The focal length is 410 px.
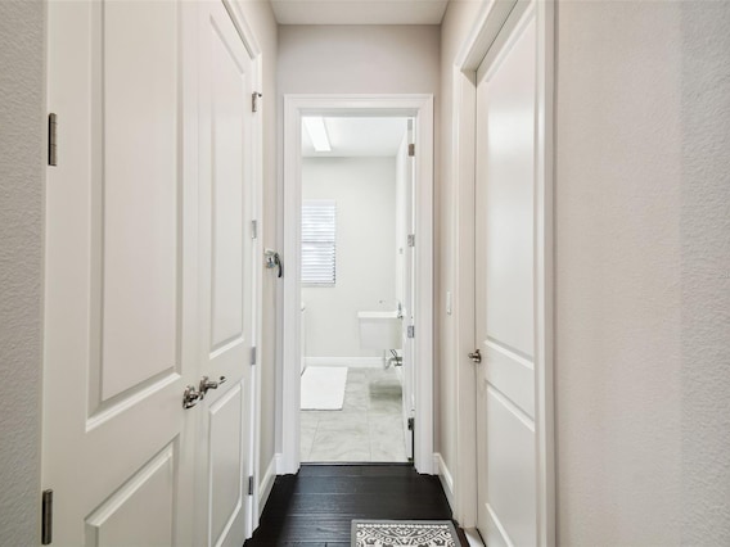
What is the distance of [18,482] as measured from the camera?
1.91 ft

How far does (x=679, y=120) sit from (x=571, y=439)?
0.75m

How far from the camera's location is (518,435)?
144 centimetres

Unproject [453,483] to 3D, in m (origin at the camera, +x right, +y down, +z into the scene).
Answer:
(0.44, 1.06, 2.06)

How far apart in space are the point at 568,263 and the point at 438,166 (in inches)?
58.2

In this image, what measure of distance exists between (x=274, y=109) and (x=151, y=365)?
1773 millimetres

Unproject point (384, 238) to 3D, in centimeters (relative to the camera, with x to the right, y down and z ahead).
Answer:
(26, -46, 532)

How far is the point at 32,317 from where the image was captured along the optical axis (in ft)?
1.98

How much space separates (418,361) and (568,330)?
145 cm

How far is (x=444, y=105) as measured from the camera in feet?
7.56

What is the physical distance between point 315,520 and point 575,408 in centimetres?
150

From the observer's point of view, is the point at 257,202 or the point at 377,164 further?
the point at 377,164

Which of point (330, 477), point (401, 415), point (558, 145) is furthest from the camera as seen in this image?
point (401, 415)

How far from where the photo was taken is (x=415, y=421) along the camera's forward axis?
245cm

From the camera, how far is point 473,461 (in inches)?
75.9

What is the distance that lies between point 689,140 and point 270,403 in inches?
84.7

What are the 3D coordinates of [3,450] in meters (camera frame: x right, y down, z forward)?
(-0.50, 0.25, 0.55)

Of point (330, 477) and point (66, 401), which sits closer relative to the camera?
point (66, 401)

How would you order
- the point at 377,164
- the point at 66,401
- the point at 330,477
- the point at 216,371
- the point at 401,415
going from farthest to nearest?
1. the point at 377,164
2. the point at 401,415
3. the point at 330,477
4. the point at 216,371
5. the point at 66,401

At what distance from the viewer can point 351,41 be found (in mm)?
2427

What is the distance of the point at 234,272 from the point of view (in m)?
1.63

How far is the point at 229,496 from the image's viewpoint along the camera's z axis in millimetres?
1598

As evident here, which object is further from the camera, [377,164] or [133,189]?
[377,164]
